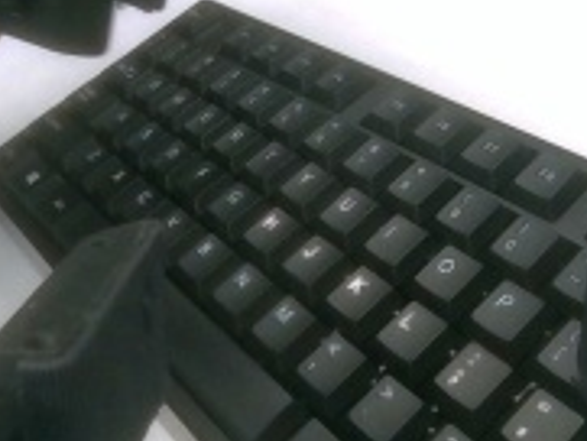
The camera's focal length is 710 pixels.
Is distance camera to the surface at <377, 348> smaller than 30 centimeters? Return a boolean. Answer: true
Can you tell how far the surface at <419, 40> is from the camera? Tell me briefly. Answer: 28.7 centimeters or so.
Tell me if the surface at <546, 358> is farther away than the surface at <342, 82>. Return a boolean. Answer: false
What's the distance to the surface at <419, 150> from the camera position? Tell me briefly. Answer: Maybe 21.6 centimeters.
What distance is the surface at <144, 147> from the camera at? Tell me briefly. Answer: Roughly 25.6 centimeters from the viewpoint.
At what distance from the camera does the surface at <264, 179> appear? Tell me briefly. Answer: Estimated at 22.4 centimeters.
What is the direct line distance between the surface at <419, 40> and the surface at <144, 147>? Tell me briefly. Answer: Somewhere around 12.0 centimeters.
